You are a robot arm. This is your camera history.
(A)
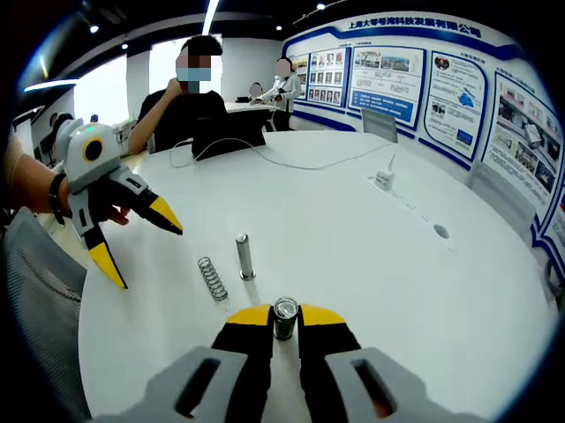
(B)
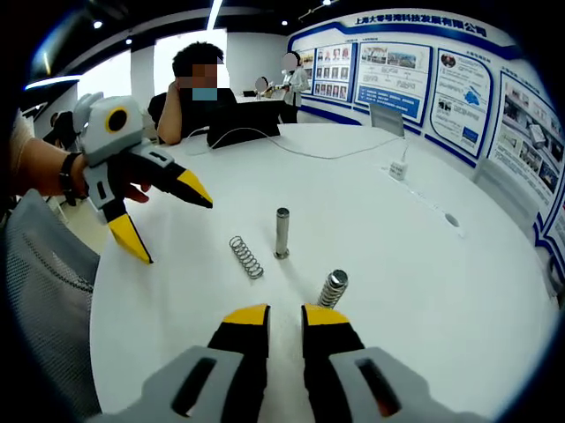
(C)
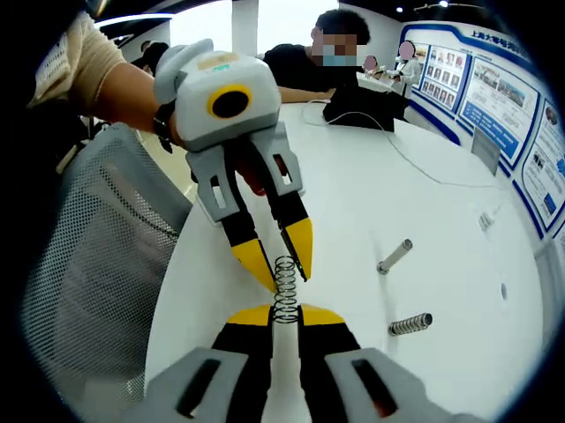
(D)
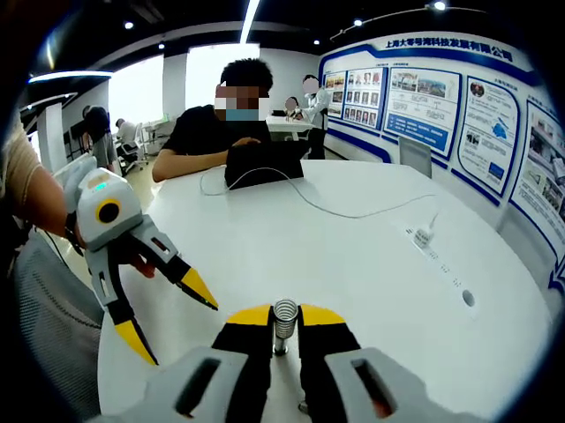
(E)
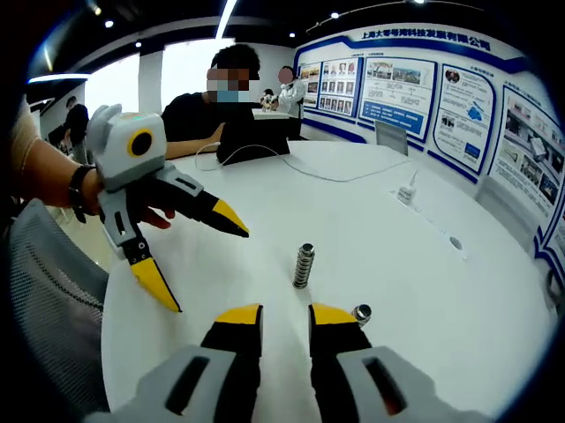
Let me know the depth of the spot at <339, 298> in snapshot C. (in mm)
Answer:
175 millimetres
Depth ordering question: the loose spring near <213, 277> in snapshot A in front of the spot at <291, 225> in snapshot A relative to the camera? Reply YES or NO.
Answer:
YES
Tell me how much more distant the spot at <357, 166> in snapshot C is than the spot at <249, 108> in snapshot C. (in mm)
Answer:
213 millimetres
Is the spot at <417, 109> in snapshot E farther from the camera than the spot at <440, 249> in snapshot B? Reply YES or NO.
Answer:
YES
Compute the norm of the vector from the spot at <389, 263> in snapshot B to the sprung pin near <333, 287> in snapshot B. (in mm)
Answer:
120 millimetres
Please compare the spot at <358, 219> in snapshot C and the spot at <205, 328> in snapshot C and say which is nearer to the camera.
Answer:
the spot at <205, 328> in snapshot C
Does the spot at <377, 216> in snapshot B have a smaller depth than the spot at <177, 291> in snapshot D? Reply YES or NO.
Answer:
NO
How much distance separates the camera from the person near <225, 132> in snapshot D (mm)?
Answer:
623 millimetres
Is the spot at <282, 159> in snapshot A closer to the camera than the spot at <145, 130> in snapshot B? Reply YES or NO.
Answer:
YES
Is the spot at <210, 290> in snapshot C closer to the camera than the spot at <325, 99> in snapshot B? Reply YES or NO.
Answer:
YES
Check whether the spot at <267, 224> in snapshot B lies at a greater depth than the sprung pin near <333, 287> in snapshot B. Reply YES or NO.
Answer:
YES
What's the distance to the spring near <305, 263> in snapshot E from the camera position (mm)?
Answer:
173 millimetres
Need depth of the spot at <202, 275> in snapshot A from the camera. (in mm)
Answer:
185 millimetres
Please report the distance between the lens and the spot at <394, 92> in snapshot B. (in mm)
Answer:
1618 millimetres
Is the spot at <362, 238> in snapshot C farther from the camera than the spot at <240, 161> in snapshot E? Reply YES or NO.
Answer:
NO
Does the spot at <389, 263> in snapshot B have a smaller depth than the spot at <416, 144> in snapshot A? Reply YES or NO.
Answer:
YES
